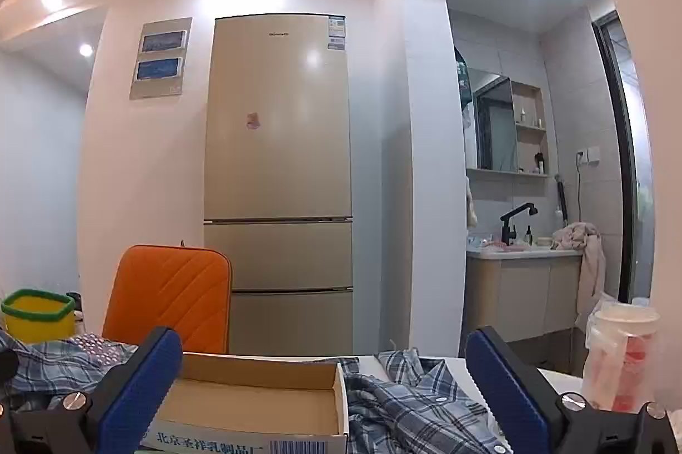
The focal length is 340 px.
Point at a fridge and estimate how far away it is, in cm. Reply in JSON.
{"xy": [276, 141], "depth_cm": 117.2}
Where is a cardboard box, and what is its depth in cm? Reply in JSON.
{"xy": [276, 417], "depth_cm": 35.2}
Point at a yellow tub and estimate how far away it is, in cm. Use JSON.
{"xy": [42, 314], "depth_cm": 39.2}
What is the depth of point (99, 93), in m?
1.570
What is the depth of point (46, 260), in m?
2.506
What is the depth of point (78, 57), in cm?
216.0
